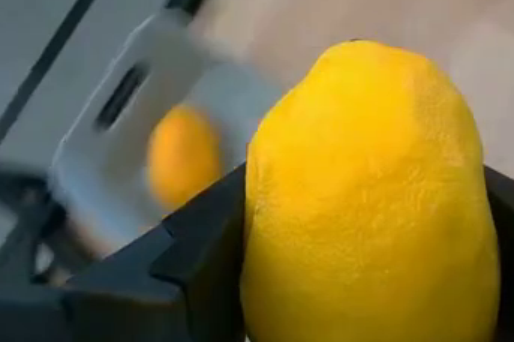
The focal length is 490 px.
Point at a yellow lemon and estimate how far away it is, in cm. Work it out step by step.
Location: (366, 207)
Endpoints: (245, 205), (489, 205)
Apparent size = 489 − 245 = 244 px
Real size ≈ 3.9 cm
Distance from the camera = focal length × real size / apparent size = 490 × 3.9 / 244 = 7.8 cm
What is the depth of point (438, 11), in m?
0.35
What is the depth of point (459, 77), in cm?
33.0
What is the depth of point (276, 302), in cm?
7.3
